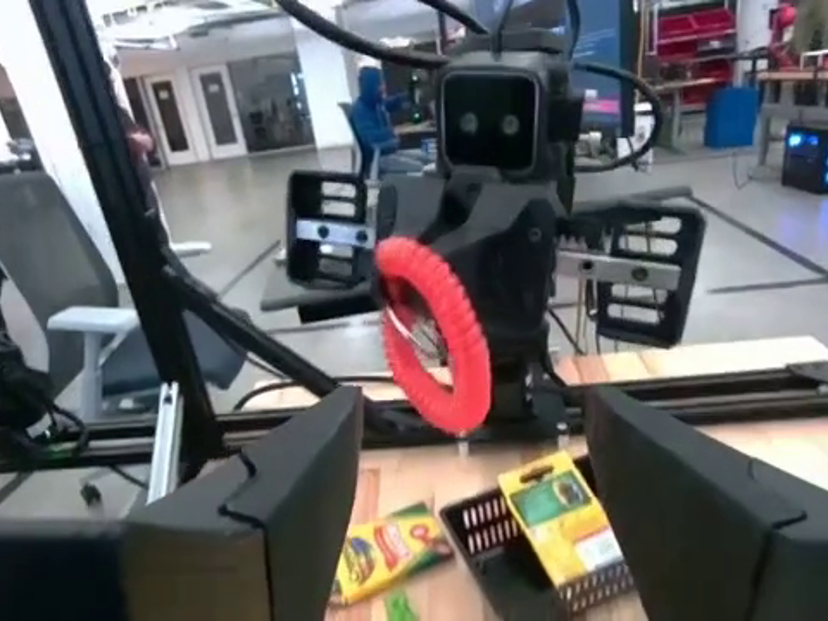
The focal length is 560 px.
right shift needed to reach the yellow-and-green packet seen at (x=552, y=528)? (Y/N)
Y
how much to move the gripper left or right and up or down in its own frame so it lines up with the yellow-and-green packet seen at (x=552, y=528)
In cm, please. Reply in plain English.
Aligning the claw with the yellow-and-green packet seen at (x=552, y=528) in the end effector's frame takes 9.4 cm to the right and 26.5 cm down.
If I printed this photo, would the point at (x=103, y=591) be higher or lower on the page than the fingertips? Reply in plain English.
In the photo, the point at (x=103, y=591) appears lower than the fingertips.
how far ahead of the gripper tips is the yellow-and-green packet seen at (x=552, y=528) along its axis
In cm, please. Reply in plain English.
The forward offset of the yellow-and-green packet seen at (x=552, y=528) from the gripper's fingertips along the gripper's pointing direction is 26.5 cm.
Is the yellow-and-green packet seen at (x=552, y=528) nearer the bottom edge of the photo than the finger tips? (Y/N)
Y.
